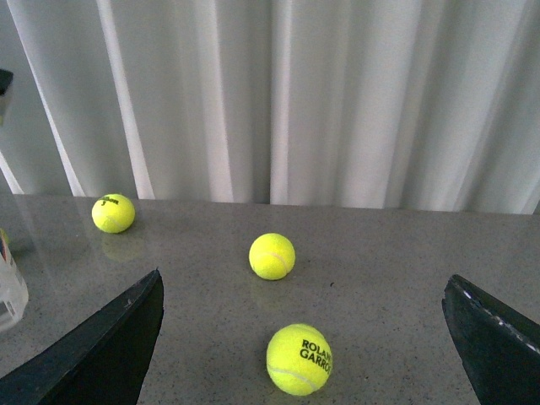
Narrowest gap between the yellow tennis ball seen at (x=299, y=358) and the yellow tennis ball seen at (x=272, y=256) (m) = 0.126
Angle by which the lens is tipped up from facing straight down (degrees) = 61
